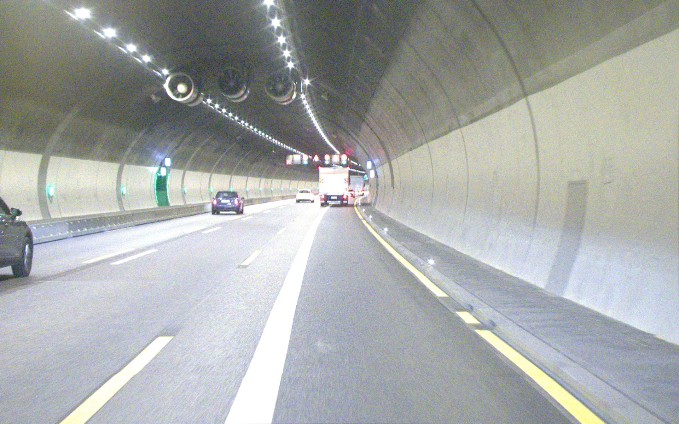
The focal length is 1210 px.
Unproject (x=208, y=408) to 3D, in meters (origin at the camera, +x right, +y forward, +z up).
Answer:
(-0.92, 8.60, -1.42)

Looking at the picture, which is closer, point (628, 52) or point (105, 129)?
point (628, 52)

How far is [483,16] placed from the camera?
20.5 metres

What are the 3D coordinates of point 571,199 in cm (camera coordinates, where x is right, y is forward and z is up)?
(348, 1801, 13)

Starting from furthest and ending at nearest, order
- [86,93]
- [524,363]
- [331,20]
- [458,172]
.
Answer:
1. [86,93]
2. [331,20]
3. [458,172]
4. [524,363]

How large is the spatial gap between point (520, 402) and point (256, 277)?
1263 cm

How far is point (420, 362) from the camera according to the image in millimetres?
11021

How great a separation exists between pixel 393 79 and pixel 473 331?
28.5 m

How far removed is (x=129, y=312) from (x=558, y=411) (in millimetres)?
7826

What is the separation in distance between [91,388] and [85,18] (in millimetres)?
33449

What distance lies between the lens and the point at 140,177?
79847 millimetres

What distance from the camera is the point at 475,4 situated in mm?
20310

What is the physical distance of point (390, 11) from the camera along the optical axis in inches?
1143

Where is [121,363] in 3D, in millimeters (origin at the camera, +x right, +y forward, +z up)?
(-1924, 10811, -1380)

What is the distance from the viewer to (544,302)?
1578 centimetres

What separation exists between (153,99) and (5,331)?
2159 inches

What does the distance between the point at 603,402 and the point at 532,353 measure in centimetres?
289

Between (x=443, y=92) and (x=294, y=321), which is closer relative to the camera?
(x=294, y=321)

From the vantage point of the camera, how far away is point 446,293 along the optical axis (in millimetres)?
18368

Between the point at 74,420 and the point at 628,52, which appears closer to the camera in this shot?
the point at 74,420

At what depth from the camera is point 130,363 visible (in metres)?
10.7

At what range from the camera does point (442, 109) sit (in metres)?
34.3

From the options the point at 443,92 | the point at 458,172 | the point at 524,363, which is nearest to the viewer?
the point at 524,363
